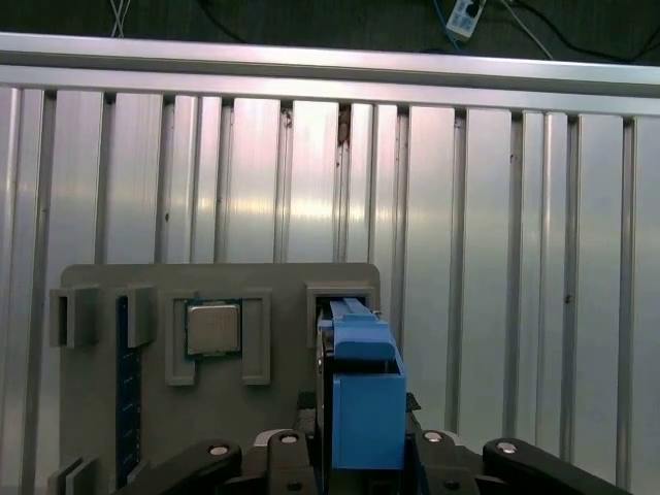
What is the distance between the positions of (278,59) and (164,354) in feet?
0.69

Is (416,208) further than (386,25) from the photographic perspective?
No

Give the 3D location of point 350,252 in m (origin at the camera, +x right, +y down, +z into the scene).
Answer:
(0.015, 0.000, 0.276)

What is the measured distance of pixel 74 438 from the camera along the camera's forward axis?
26.0cm

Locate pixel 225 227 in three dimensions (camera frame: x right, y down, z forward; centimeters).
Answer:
(-6.9, -1.7, 27.7)

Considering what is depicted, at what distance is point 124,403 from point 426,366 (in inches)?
7.53

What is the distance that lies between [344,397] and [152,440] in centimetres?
20.5

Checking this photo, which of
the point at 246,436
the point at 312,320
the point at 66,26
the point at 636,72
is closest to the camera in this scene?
the point at 312,320

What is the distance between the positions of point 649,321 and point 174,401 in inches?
12.82

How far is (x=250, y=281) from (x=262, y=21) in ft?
3.57

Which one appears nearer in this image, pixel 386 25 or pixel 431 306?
pixel 431 306

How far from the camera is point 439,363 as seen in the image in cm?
27.5

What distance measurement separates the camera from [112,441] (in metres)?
0.26

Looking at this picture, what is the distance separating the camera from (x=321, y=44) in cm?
112.6

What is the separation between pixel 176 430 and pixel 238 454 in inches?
7.23

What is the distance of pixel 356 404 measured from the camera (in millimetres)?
114

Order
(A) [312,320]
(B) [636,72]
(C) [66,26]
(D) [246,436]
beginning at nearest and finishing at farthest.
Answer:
(A) [312,320], (D) [246,436], (B) [636,72], (C) [66,26]

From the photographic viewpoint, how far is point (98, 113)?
0.904ft

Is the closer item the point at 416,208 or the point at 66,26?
the point at 416,208

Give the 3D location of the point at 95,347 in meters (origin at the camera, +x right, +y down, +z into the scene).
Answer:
(-0.150, 0.061, 0.261)

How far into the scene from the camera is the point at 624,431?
0.28 metres

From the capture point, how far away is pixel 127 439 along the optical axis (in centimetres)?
24.7

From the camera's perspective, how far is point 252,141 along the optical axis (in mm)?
278
